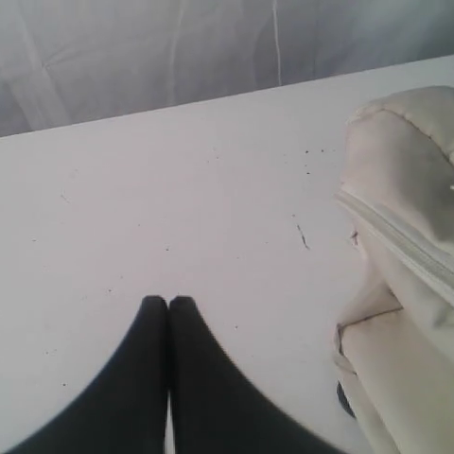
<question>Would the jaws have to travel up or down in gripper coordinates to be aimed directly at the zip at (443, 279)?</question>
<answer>Down.</answer>
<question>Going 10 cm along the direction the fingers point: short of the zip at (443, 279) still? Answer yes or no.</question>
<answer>No.</answer>
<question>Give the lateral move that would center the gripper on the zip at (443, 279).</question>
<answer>Right: 11.1 cm.</answer>
